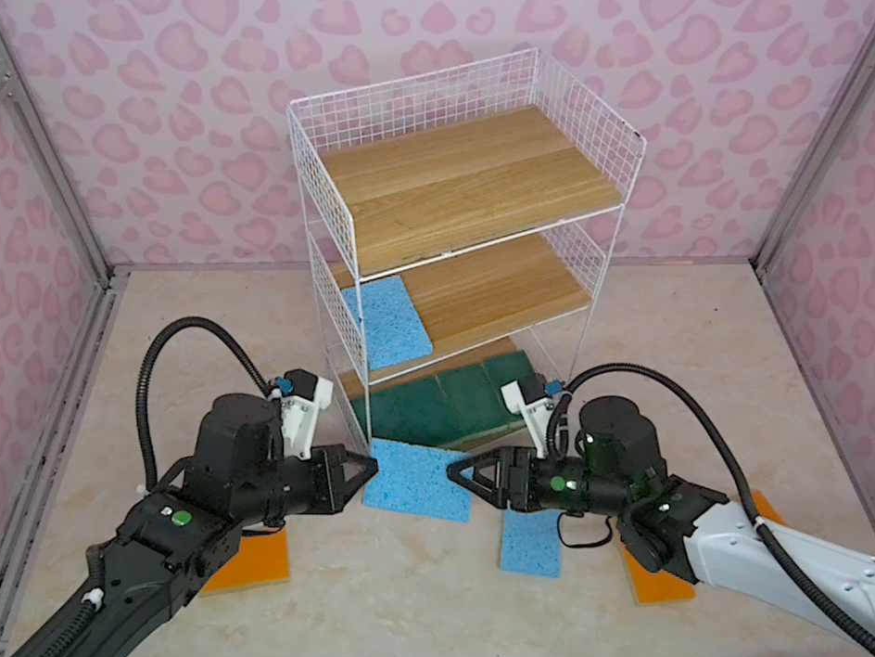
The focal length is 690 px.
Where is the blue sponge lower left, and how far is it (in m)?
(394, 328), 0.804 m
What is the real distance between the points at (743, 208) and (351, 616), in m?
0.92
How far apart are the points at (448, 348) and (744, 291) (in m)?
0.69
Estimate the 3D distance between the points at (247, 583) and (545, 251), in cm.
56.5
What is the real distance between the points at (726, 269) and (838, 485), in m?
0.42
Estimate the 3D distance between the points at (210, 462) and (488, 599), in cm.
44.6
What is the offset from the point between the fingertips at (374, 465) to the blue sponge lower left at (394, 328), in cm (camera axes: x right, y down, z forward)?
2.2, -15.2, 3.0
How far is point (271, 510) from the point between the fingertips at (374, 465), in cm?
15.2
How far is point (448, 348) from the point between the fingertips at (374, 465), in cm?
15.7
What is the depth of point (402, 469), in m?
0.78
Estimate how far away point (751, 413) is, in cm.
104.0
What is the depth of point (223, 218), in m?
1.19
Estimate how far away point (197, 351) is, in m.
1.12
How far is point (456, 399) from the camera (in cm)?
101.8
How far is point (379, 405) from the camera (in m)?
1.02
